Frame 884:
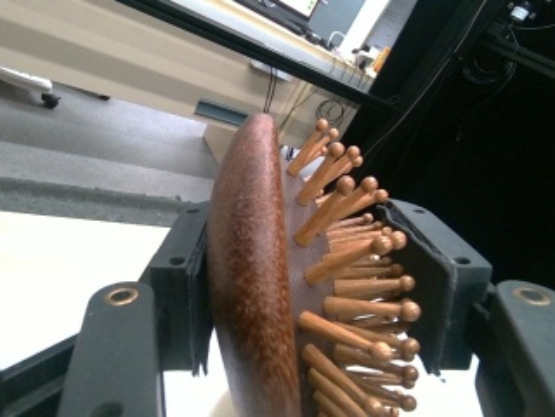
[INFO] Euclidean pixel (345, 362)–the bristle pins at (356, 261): 1 in
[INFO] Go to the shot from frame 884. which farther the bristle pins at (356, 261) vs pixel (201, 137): pixel (201, 137)
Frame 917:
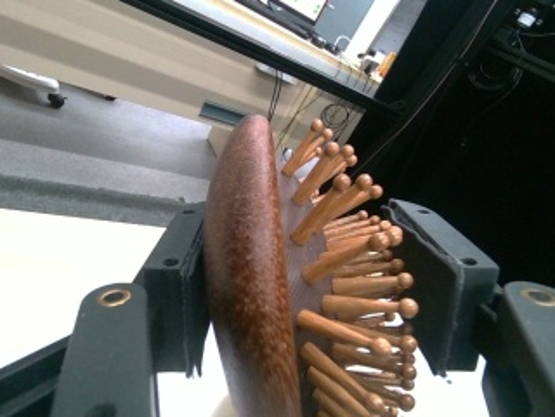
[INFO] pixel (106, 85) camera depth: 47 in
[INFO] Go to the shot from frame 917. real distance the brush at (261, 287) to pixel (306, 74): 43 in
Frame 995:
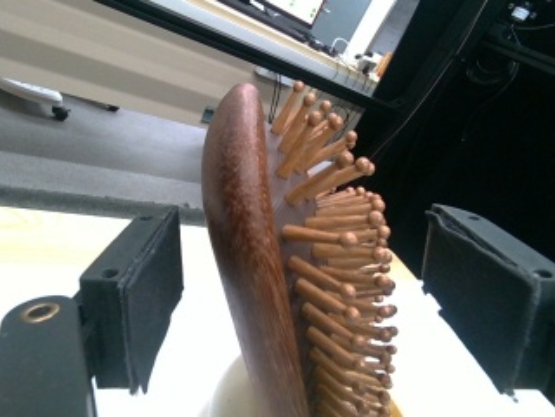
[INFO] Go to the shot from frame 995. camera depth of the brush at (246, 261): 3 in
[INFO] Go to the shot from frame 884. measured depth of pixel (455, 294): 3 in
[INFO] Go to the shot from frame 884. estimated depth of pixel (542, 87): 45 in
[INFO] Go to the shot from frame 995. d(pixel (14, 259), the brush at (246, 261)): 11 in
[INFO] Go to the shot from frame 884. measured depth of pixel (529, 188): 46 in
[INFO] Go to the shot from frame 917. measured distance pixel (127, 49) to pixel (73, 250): 41 in
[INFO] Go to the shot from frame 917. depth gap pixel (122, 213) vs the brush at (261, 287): 48 in
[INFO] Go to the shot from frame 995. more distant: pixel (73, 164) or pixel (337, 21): pixel (337, 21)
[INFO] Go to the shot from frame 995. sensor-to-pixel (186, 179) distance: 66 in
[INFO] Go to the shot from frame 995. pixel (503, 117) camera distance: 49 in
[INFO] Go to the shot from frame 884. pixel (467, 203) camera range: 52 in
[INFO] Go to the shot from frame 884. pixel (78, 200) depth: 48 in
